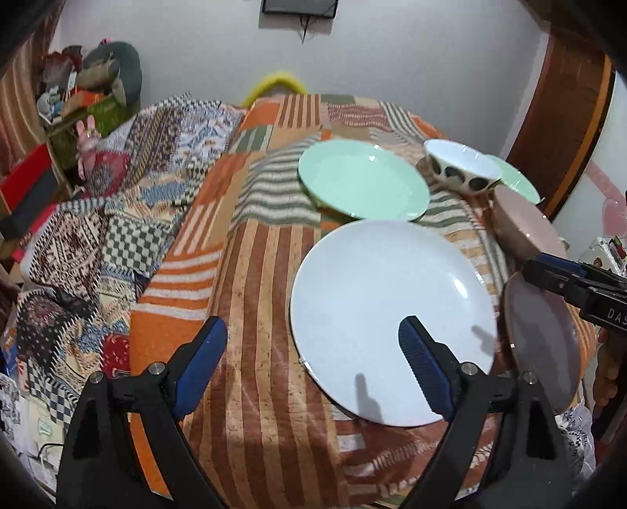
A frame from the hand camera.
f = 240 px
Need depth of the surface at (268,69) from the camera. around 1.084 m
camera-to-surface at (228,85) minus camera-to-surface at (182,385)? around 1.047 m
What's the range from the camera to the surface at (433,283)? around 0.210 m
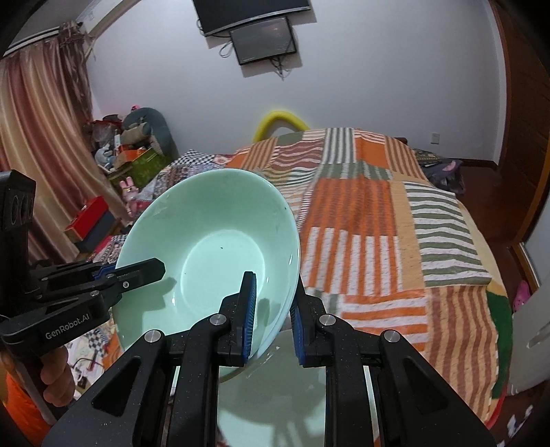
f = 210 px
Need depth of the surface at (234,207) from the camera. around 0.156 m
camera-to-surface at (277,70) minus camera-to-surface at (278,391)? around 0.951 m
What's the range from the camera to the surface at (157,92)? around 1.300 m
